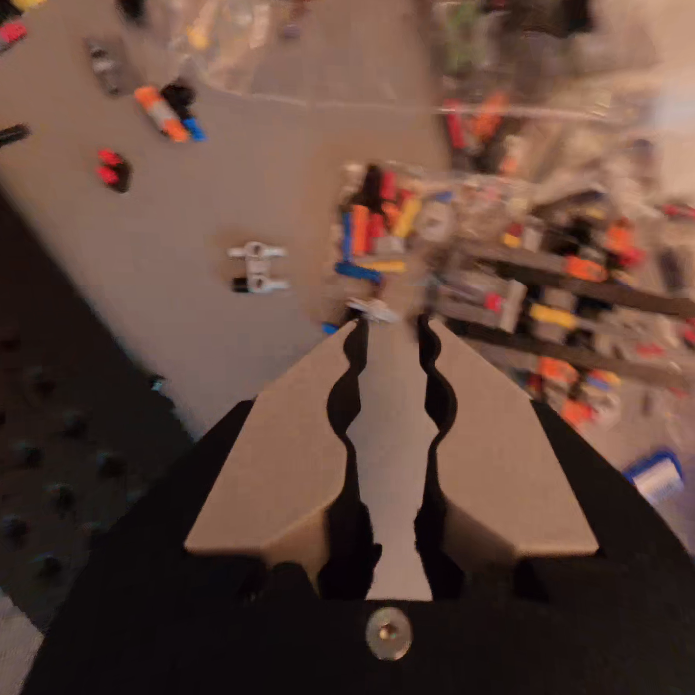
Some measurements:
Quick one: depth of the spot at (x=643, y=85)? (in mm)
166
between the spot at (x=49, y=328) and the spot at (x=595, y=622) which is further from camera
spot at (x=49, y=328)
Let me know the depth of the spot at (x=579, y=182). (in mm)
185
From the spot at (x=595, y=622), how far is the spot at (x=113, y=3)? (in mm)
286
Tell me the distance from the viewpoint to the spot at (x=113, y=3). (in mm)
203
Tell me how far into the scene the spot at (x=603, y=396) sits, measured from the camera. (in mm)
199
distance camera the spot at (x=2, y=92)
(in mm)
204
